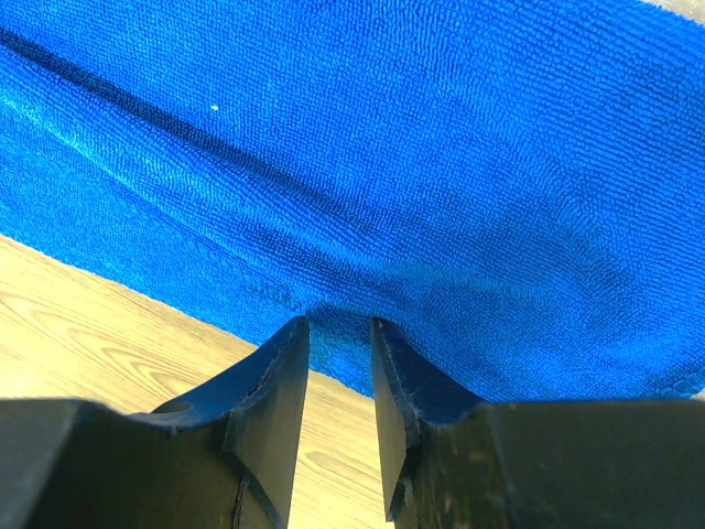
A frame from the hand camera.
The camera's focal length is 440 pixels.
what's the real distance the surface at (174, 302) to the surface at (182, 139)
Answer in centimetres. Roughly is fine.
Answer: I get 8 centimetres.
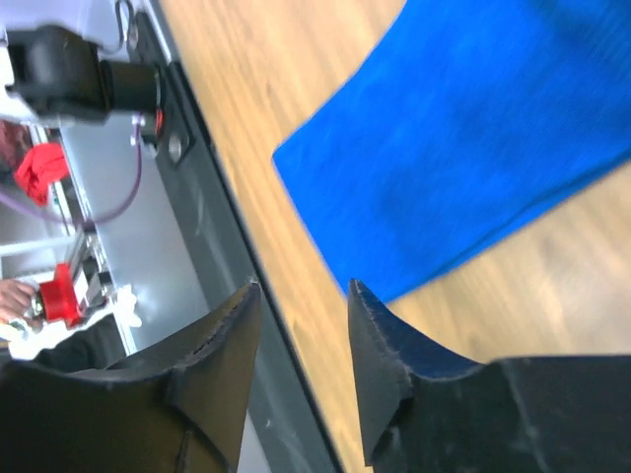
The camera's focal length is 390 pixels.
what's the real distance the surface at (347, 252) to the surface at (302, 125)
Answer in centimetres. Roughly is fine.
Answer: I get 11 centimetres.
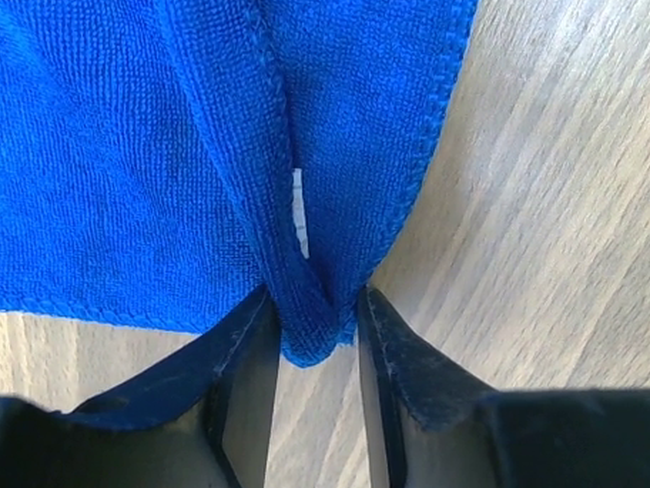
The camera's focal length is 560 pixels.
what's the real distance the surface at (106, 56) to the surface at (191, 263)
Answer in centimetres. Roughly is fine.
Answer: I get 6 centimetres.
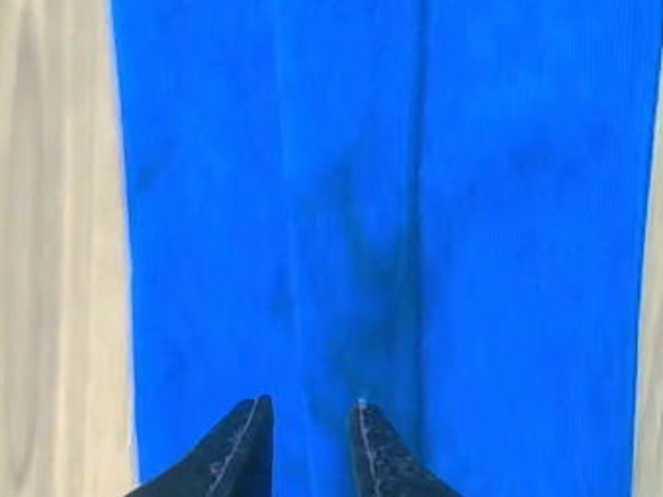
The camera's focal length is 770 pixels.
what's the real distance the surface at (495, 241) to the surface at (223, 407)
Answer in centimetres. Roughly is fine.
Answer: I get 9 centimetres.
